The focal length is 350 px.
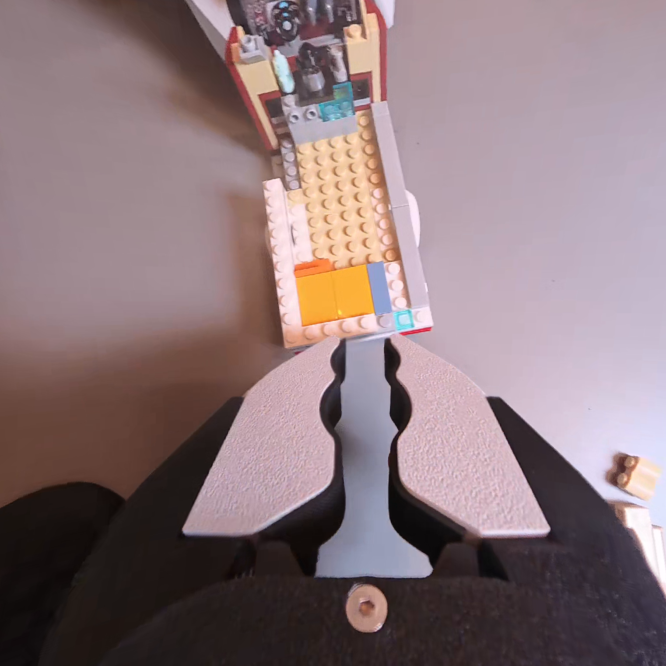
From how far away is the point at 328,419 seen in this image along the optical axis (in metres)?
0.095

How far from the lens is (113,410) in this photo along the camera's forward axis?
19.2 centimetres

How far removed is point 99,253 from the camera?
0.709 feet

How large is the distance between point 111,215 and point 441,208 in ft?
0.607

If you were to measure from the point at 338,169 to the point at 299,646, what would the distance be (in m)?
0.178

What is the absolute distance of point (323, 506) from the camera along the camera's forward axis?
6.8 cm

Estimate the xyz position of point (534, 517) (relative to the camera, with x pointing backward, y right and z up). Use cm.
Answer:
(-6.0, 3.8, -3.4)

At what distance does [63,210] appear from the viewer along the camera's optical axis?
227 mm

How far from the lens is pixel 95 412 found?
7.62 inches

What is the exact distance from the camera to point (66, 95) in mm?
246

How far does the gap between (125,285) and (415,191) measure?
0.543 ft

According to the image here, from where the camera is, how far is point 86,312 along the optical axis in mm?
209

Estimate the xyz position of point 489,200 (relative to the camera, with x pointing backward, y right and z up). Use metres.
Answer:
(-0.184, 0.083, 0.069)

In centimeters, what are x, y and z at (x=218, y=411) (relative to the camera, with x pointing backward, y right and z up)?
(-9.2, -2.9, -2.1)

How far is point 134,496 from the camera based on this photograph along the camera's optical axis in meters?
0.071

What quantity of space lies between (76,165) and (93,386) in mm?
133

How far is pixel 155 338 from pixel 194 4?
155mm

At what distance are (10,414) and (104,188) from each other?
0.441 feet
